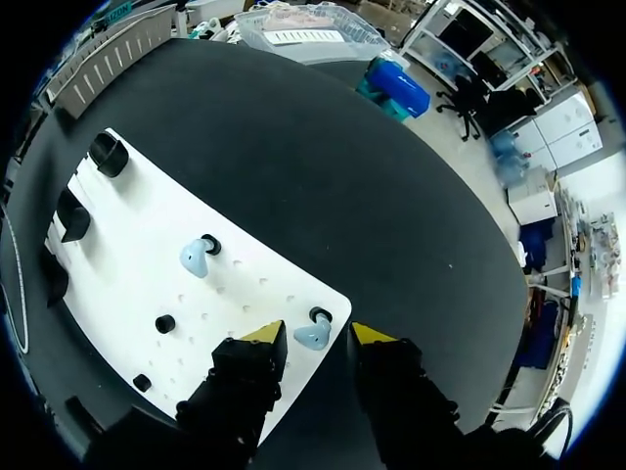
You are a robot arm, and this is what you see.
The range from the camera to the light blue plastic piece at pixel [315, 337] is 9 cm.
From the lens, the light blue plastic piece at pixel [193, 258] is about 9 cm away.
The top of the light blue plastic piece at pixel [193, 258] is 4 cm above the table.
